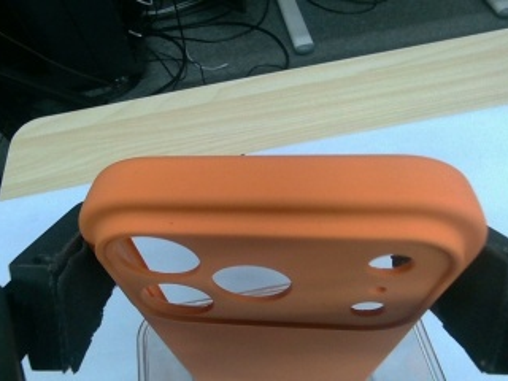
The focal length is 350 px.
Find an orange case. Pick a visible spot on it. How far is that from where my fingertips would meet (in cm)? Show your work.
Where the fingertips would meet: pixel (259, 213), depth ≈ 11.4 cm
Orange case: pixel (300, 216), depth ≈ 5.7 cm
Forward = object depth - fingertip depth = 5.7 - 11.4 = -5.7 cm
Right of the fingertips ≈ 0.2 cm
Down from the fingertips ≈ -0.3 cm
Total distance = sqrt(forward^2 + right^2 + down^2) = sqrt((-5.7)^2 + 0.2^2 + (-0.3)^2) = 5.7 cm
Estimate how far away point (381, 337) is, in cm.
8.7
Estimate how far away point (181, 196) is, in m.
0.059
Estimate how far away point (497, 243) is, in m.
0.069
